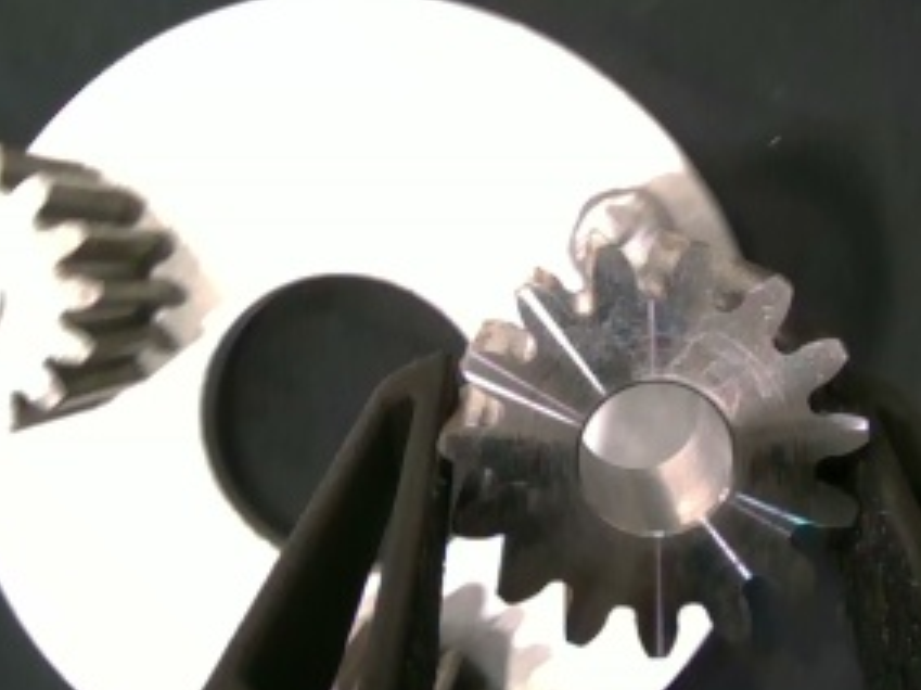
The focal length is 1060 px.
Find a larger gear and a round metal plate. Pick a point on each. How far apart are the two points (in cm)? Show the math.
Larger gear: at (688, 473), depth ≈ 10.4 cm
Round metal plate: at (346, 131), depth ≈ 16.6 cm
Gap across the image ≈ 6.8 cm
Depth gap = 16.6 − 10.4 = 6.2 cm
Total distance = √(gap across the image² + depth gap²) = √(6.8² + 6.2²) = 9.2 cm
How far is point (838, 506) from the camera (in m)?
0.11
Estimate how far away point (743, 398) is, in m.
0.10
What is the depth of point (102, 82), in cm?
16.6
